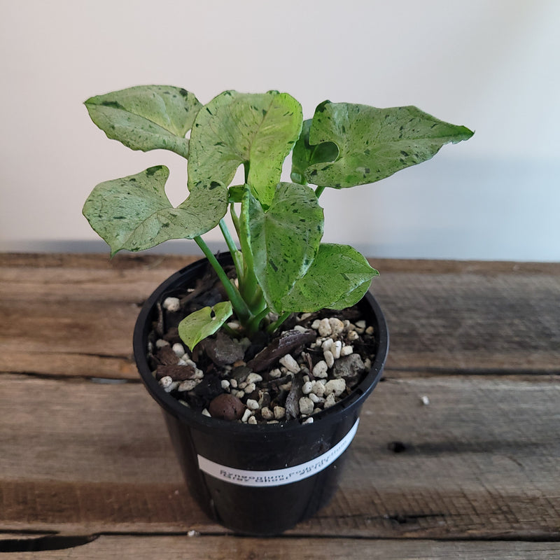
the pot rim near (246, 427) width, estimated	12.6 cm
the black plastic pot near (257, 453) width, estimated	13.9 cm
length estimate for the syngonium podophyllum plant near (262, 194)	17.8 cm
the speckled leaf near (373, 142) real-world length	8.2 cm
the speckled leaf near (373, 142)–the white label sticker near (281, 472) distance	18.2 cm
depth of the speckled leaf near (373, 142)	37.9 cm
